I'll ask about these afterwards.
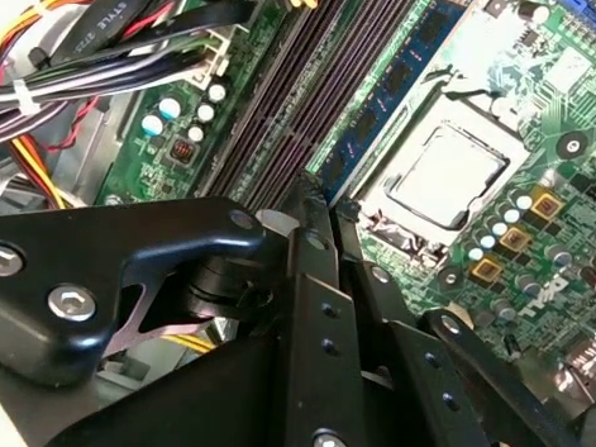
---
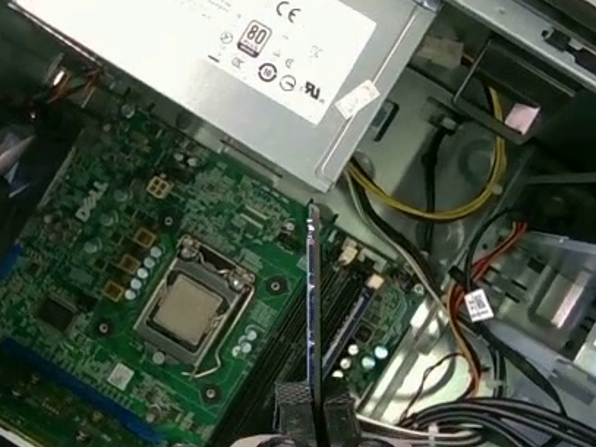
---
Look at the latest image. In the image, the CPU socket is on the left.
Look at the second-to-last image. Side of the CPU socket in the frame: right.
